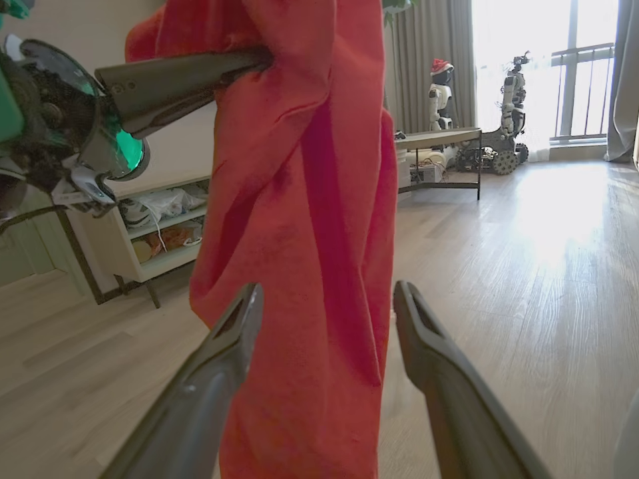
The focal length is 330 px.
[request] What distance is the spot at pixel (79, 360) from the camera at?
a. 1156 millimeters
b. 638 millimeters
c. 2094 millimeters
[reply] a. 1156 millimeters
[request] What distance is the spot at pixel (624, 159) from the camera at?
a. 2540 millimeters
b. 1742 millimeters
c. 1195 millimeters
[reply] a. 2540 millimeters
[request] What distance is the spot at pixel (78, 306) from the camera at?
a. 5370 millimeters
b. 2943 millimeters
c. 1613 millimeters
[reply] c. 1613 millimeters
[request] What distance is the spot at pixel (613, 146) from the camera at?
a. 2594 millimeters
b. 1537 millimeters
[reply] a. 2594 millimeters
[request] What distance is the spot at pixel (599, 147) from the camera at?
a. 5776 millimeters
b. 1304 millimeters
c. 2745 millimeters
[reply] c. 2745 millimeters
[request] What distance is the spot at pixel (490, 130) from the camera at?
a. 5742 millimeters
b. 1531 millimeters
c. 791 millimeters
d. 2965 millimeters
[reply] d. 2965 millimeters
